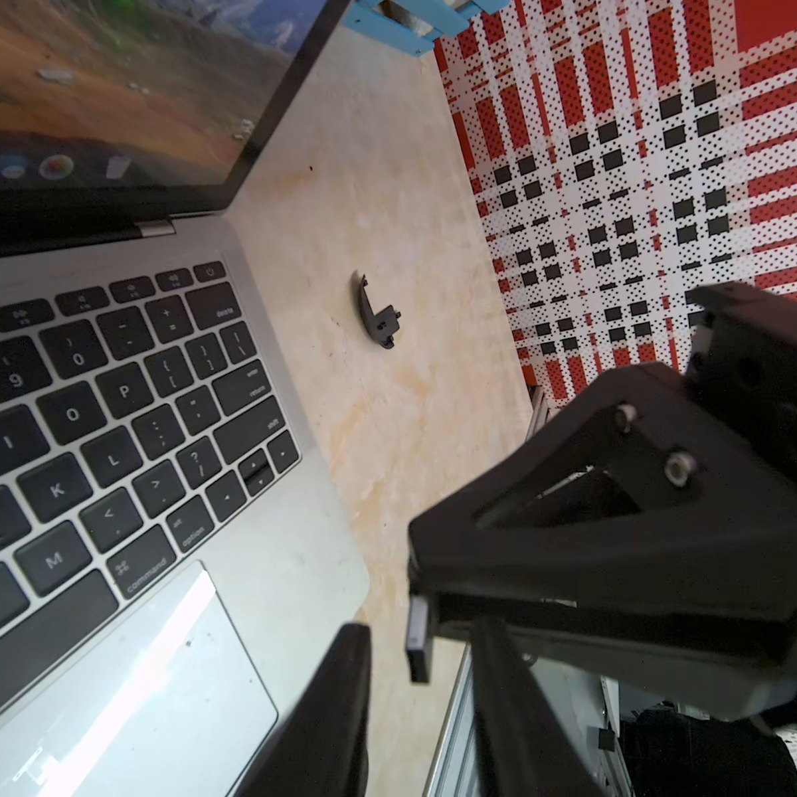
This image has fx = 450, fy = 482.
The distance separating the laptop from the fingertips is 12.4 cm.
